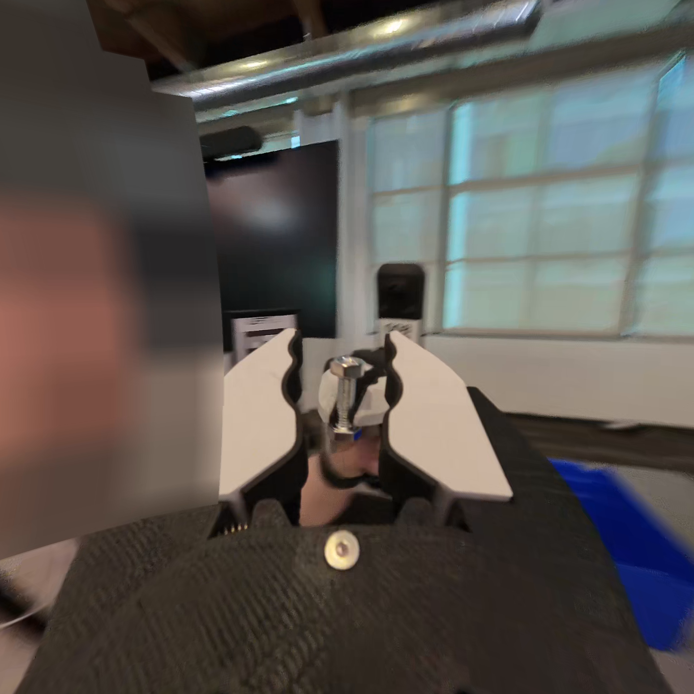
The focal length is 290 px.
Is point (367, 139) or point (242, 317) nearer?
point (242, 317)

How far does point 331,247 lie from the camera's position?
1487 millimetres

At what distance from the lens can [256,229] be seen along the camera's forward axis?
5.184ft

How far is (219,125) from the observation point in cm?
288.5

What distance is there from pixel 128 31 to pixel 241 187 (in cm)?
222.3

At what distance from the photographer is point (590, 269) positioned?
2.509 meters

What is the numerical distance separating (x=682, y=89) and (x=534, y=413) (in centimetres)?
271.6

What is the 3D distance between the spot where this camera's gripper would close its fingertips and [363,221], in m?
3.037

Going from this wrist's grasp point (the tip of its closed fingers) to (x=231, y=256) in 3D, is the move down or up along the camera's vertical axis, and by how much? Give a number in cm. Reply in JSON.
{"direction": "up", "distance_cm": 50.4}

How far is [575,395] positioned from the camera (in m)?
2.614

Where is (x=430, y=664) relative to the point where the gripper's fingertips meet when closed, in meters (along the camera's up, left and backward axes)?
(-0.048, -0.013, 0.107)

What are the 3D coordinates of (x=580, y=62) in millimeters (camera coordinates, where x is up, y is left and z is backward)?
(2194, -1801, -2247)

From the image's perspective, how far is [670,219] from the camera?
91.17 inches

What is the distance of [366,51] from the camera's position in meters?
1.984

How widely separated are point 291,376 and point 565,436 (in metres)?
2.990

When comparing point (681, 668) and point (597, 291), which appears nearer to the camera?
point (681, 668)

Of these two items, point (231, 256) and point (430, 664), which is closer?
point (430, 664)

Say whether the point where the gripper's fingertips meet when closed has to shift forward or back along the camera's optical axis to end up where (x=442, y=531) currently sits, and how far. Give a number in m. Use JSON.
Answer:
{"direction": "back", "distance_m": 0.093}

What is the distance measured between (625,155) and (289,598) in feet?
11.694

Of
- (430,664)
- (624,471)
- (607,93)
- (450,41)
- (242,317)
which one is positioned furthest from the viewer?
(607,93)

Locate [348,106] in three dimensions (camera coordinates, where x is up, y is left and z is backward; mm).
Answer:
(2255, -12, -2726)

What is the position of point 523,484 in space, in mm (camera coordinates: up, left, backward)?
(-31, -39, -65)

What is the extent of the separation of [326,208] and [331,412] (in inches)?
59.06

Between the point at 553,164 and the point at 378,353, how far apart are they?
3.203 metres

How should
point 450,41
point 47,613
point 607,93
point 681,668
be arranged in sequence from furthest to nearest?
point 607,93 → point 450,41 → point 681,668 → point 47,613

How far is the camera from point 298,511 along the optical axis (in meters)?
0.439

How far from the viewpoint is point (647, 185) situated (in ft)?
7.616
